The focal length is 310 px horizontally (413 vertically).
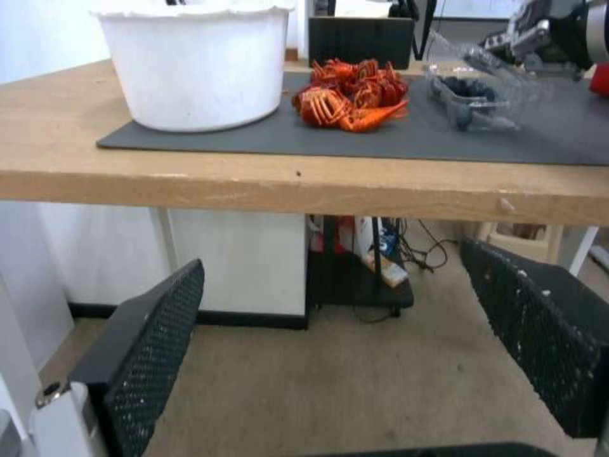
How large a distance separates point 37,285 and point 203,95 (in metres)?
1.194

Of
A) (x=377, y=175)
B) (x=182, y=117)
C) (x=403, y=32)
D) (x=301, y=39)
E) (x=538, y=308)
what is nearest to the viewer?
(x=538, y=308)

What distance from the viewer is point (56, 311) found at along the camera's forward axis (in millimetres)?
1193

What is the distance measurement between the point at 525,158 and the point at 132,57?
400 mm

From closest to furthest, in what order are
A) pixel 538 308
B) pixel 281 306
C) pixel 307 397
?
pixel 538 308, pixel 307 397, pixel 281 306

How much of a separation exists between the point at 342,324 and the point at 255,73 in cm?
100.8

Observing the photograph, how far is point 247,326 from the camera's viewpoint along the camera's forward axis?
122.9 cm

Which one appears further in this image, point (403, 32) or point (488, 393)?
point (488, 393)

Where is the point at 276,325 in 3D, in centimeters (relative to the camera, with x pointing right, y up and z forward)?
(-10.4, -28.6, 121.9)

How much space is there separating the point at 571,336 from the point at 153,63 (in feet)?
1.151

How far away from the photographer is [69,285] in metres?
1.258

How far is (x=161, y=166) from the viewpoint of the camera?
0.295 m

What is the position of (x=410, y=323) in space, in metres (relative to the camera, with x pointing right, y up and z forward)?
(0.434, -0.287, 1.241)

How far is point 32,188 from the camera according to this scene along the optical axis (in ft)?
0.983

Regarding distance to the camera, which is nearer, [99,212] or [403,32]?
[403,32]

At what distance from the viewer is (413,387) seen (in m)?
1.039

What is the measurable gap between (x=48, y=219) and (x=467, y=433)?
1551 mm

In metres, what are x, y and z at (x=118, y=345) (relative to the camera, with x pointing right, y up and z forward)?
(-0.046, -0.022, 0.076)

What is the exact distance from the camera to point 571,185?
259mm

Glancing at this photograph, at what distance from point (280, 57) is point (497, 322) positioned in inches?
13.10

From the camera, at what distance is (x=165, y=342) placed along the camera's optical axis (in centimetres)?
9.0

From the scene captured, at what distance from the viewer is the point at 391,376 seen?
1.069 metres

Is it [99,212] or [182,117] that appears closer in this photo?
[182,117]
